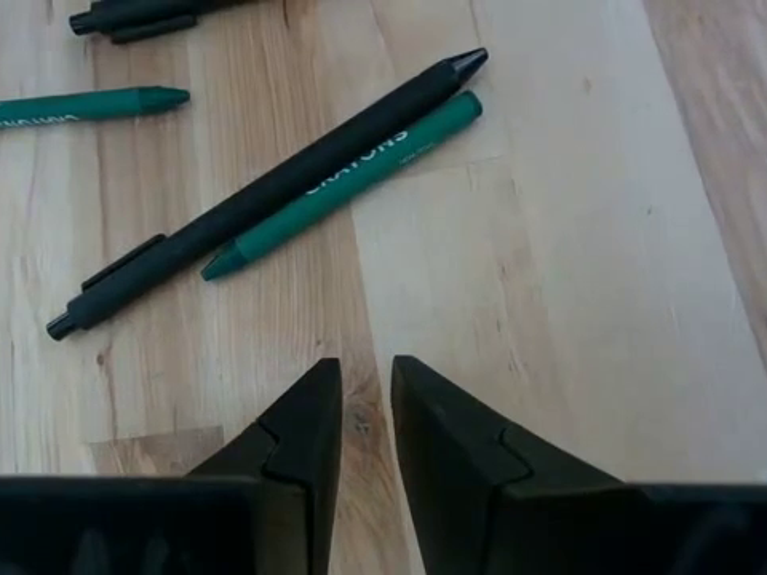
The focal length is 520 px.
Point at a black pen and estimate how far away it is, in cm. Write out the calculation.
Pixel: (166, 254)
Endpoints: (48, 329), (486, 53)
Span in the image = sqrt((486 - 48)^2 + (329 - 53)^2) = 518 px
True span ≈ 14.6 cm
Distance from the camera = focal length * true span / span in the image = 520 * 14.6 / 518 = 14.7 cm
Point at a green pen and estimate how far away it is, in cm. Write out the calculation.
Pixel: (457, 112)
Endpoints: (202, 276), (479, 100)
Span in the image = sqrt((479 - 202)^2 + (276 - 100)^2) = 328 px
True span ≈ 8.9 cm
Distance from the camera = focal length * true span / span in the image = 520 * 8.9 / 328 = 14.1 cm
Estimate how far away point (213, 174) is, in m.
0.155
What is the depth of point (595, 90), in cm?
13.8
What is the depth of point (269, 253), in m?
0.146
